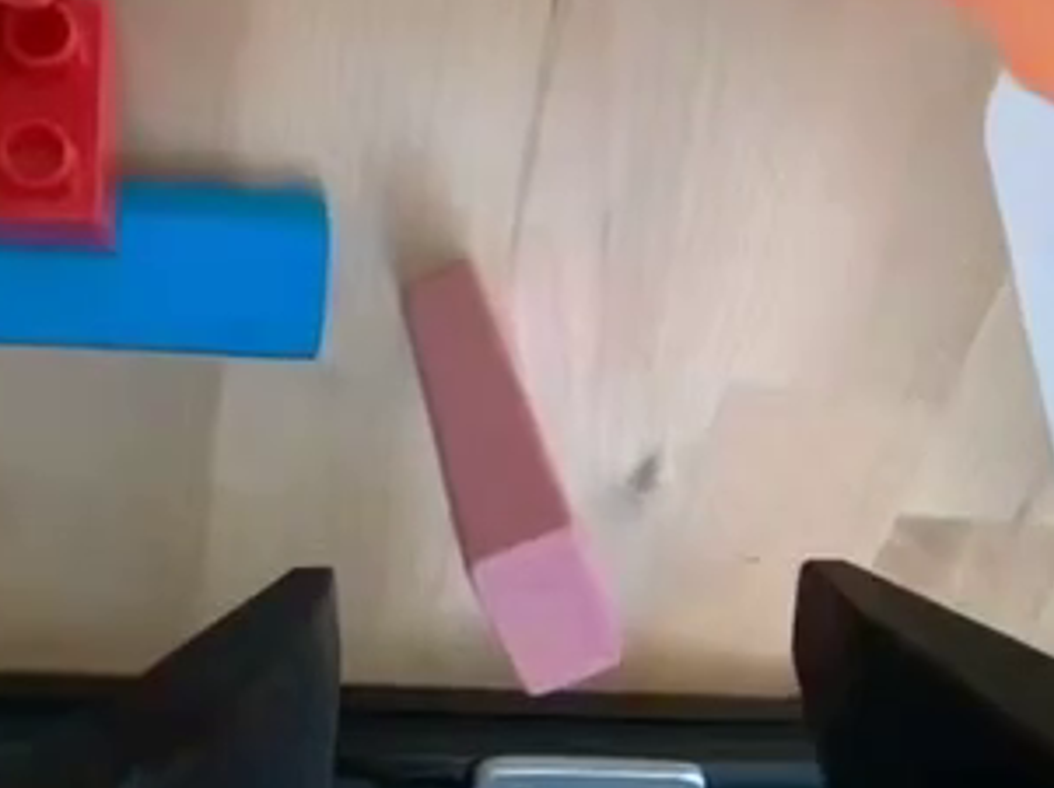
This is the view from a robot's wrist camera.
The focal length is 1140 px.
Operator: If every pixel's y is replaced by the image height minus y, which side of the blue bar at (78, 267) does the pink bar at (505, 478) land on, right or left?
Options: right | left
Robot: right
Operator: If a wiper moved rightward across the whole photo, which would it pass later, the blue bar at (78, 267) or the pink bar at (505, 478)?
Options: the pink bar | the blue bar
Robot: the pink bar
